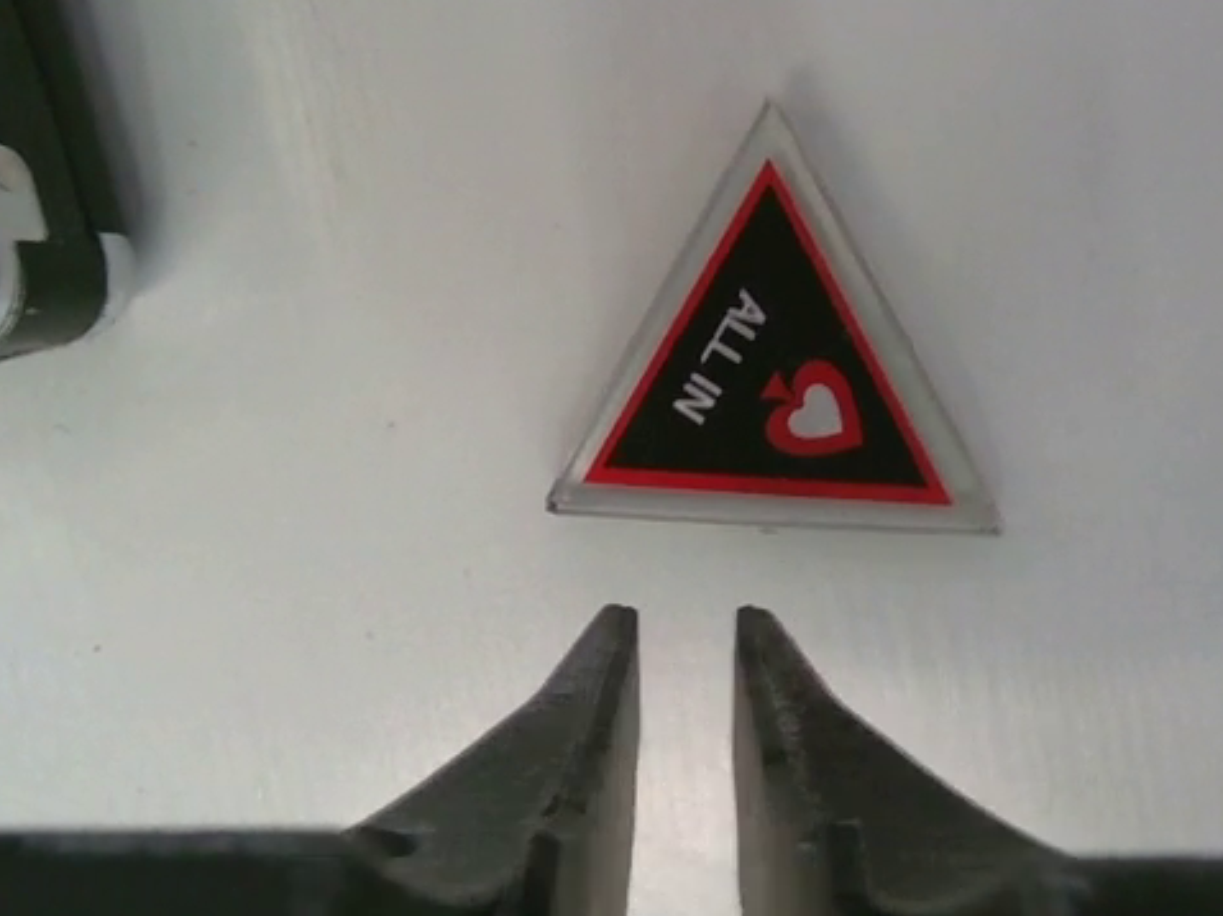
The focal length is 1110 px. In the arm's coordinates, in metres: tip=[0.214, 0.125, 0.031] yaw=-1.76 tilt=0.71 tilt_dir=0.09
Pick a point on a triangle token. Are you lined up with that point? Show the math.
Triangle token: pixel (773, 423)
Spot straight below the gripper: (729, 566)
Gap right in the picture ≈ 0.008 m
Gap up in the picture ≈ 0.024 m
Picture right, in the arm's axes = (cos(yaw), sin(yaw)) = (cos(-1.76), sin(-1.76)) = (-0.188, -0.982)
Picture up, in the arm's axes = (-sin(yaw), cos(yaw)) = (0.982, -0.188)
Move = gap right * picture right + gap up * picture up = 0.008 * (-0.188, -0.982) + 0.024 * (0.982, -0.188) = (0.022, -0.012) m
Goal = tip + move = (0.214, 0.125) + (0.022, -0.012) = (0.236, 0.113) m
Distance to move = sqrt(0.022^2 + (-0.012)^2) = 0.025 m
Lined up (within 0.02 m)? 0.025 >= 0.02, so no
